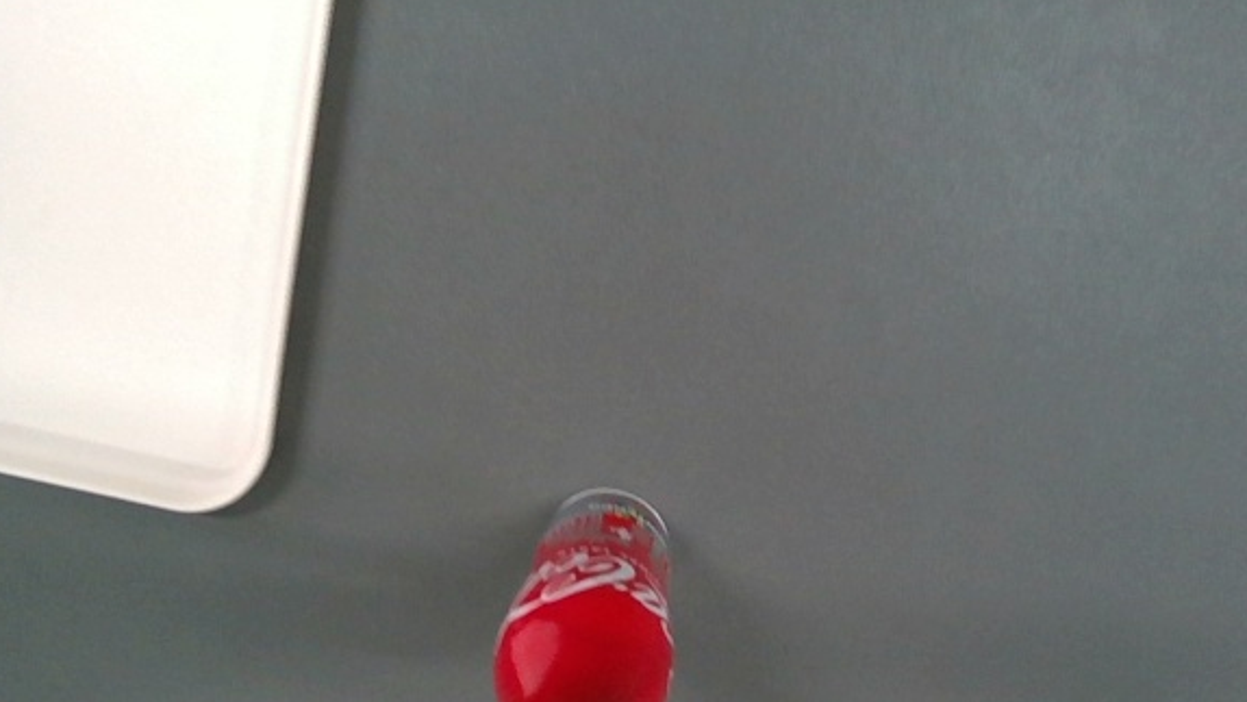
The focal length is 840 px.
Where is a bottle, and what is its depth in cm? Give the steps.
Position in the image: (585, 655)
Opposite edges: (496, 685), (665, 696)
Size in the image = √((665 - 496)² + (696 - 685)²) = 169 px
True size ≈ 4.5 cm
Distance from the camera = focal length × true size / size in the image = 840 × 4.5 / 169 = 22.4 cm
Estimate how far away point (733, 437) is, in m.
0.34
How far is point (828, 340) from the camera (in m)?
0.33
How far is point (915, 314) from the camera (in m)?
0.33
